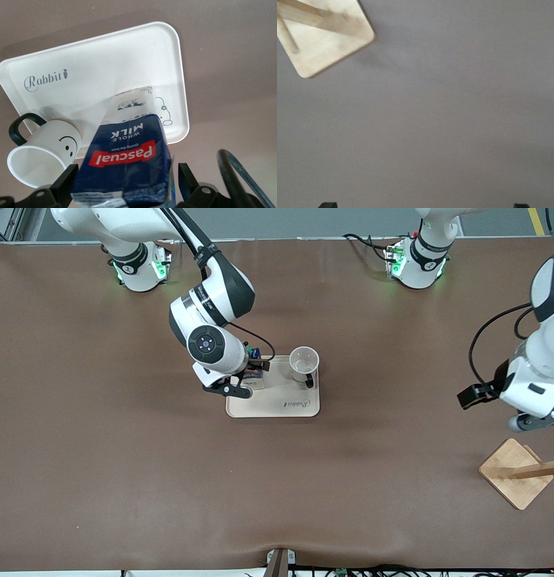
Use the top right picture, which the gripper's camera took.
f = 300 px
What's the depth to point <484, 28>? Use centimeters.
50 cm.
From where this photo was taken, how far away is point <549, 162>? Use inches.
20 in.
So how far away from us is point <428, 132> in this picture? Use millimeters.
542 mm.
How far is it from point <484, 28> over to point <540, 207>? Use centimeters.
34 cm.
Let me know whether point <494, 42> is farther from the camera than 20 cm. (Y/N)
Y.
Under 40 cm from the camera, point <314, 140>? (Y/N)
N.
